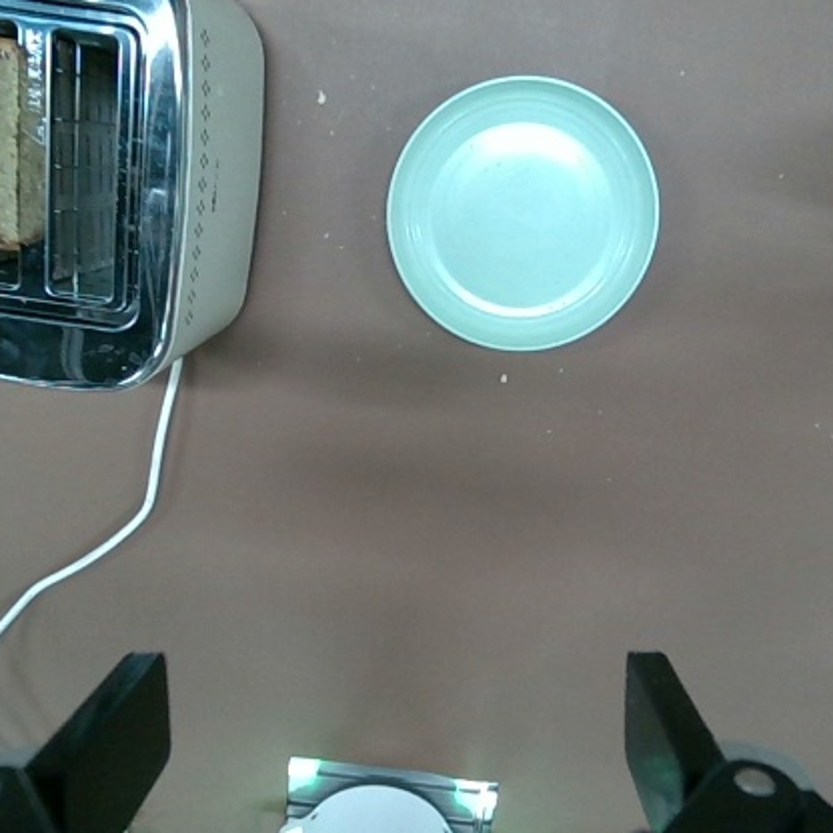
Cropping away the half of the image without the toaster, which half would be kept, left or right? left
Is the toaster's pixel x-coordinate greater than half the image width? no
